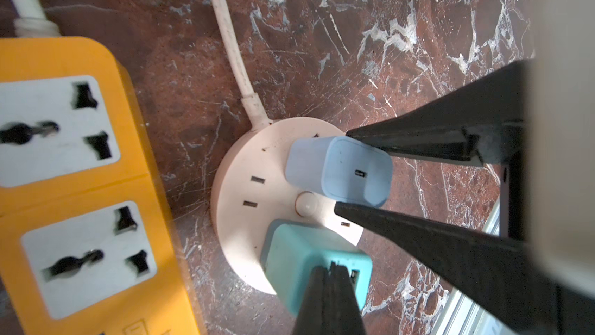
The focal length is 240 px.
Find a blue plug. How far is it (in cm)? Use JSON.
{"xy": [344, 172], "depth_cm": 10.7}
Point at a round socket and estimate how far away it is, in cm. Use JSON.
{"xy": [245, 160], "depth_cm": 12.5}
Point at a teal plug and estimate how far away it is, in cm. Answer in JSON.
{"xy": [300, 252], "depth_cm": 9.7}
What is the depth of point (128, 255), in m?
0.100
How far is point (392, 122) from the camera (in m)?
0.103
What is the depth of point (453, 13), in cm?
27.4
